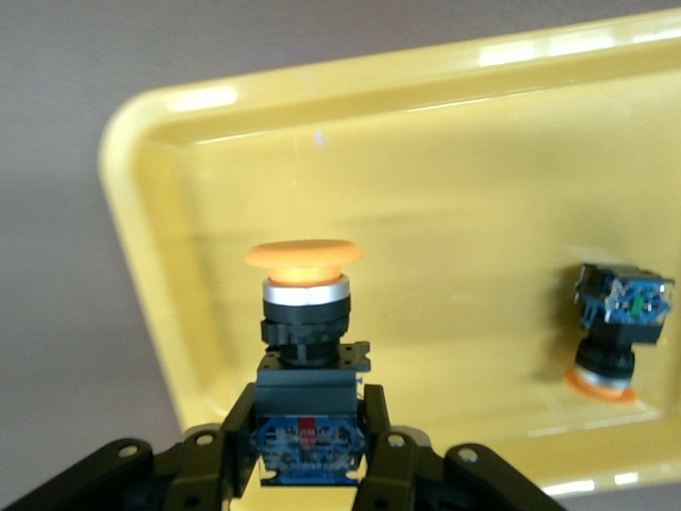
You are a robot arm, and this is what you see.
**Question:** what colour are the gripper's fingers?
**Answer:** the gripper's fingers are black.

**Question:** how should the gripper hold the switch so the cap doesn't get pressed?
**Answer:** by the body, from the sides

**Question:** Distance from camera: which is greater, the surface at (20, 414) or the surface at (579, 118)?
**Answer:** The surface at (20, 414) is further away.

**Question:** Is it the case that the surface at (319, 49) is closer to the camera than the yellow button at (304, 351)? Answer yes or no.
**Answer:** No

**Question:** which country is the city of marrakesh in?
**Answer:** morocco

**Question:** How far is the surface at (84, 145) from where the picture was taken?
**Answer:** 20.6 centimetres or so.

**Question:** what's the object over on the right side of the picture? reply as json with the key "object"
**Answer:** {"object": "push button switch"}

**Question:** How far off is the yellow button at (304, 351) from the surface at (20, 414)?
**Answer:** 23.0 centimetres

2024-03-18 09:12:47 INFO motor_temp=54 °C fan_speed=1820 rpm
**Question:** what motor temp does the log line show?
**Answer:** 54 °C

